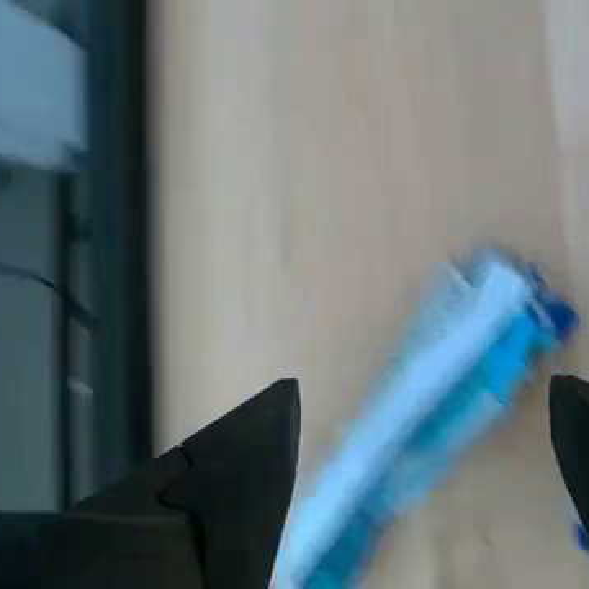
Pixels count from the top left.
[INFO] Image vertical correction to aim the gripper at the blue bar at (418, 411): down
[INFO] TCP to the blue bar at (418, 411) along tool axis (cm): 4
